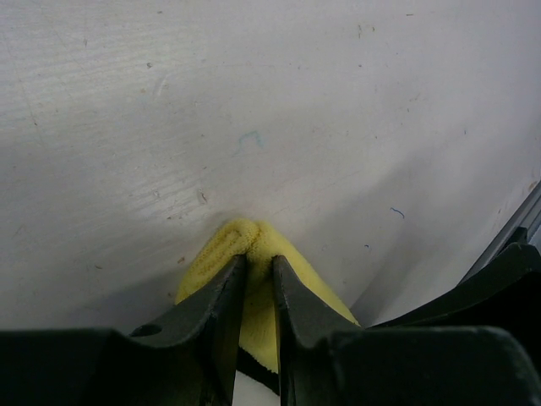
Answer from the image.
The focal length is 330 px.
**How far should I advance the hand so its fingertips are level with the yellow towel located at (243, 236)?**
0.9cm

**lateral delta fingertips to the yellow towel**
left by 0.7cm

